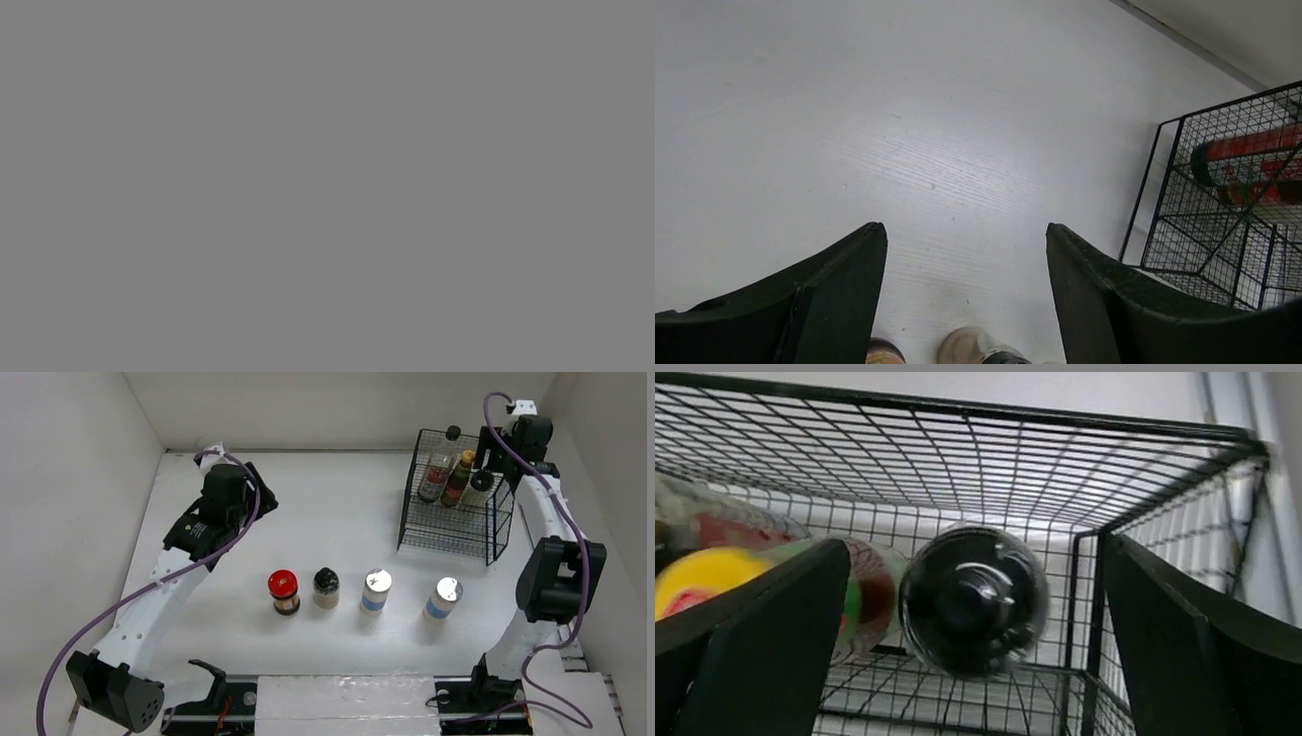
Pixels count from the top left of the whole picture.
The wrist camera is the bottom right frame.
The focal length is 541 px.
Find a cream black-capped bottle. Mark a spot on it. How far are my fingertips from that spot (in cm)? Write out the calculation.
Where the fingertips would meet: at (975, 548), depth ~ 14.9 cm
Cream black-capped bottle: at (973, 600), depth ~ 17.9 cm
Forward = object depth - fingertip depth = 17.9 - 14.9 = 3.0 cm
Right of the fingertips ~ -0.2 cm
Down from the fingertips ~ 2.1 cm
Total distance = sqrt(forward**2 + right**2 + down**2) = sqrt(3.0**2 + (-0.2)**2 + 2.1**2) = 3.7 cm
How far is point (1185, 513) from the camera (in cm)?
36.4
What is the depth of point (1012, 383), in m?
0.374
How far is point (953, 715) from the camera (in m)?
0.327
